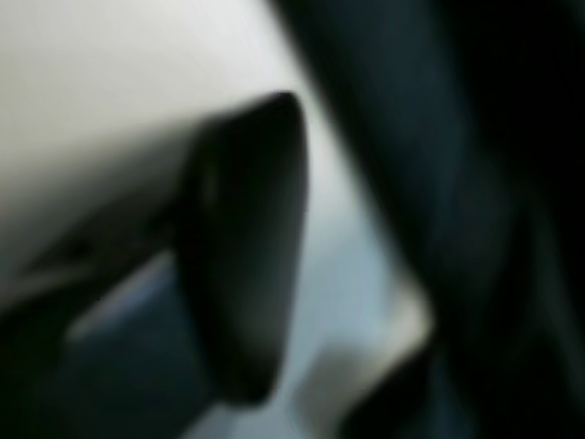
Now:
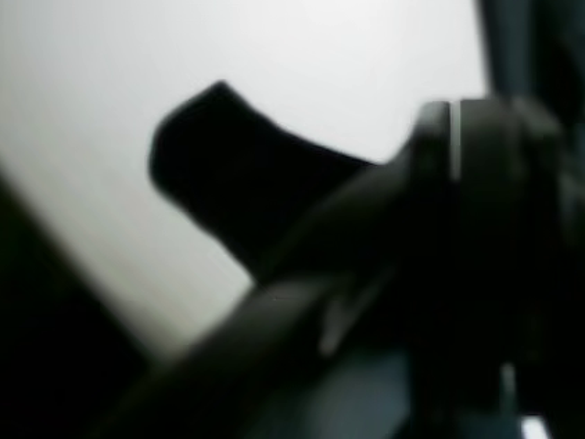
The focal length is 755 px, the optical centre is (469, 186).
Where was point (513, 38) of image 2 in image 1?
out of view
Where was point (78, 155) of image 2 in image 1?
out of view
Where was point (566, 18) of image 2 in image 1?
out of view
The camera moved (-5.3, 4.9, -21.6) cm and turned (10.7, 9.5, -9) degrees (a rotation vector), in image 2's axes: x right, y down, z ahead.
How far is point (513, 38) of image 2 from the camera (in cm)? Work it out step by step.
In image 1: out of view, so can't triangulate
Depth by eye: about 34.0 cm
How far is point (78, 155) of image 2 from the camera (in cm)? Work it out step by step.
In image 1: out of view, so can't triangulate
Depth by eye: about 20.5 cm
